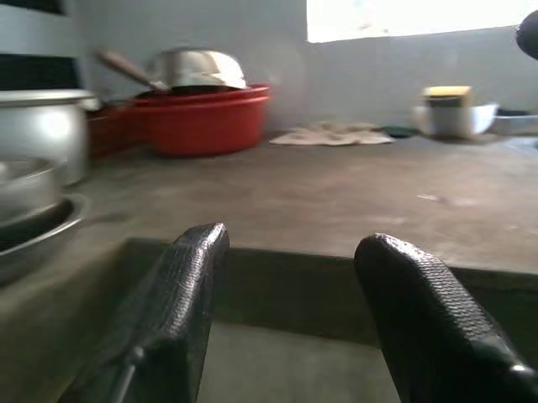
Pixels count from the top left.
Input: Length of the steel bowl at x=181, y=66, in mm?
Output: A ruler laid along the steel bowl at x=181, y=66 would read about 172 millimeters.
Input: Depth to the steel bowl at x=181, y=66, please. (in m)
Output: The steel bowl at x=181, y=66 sits 0.596 meters from the camera.
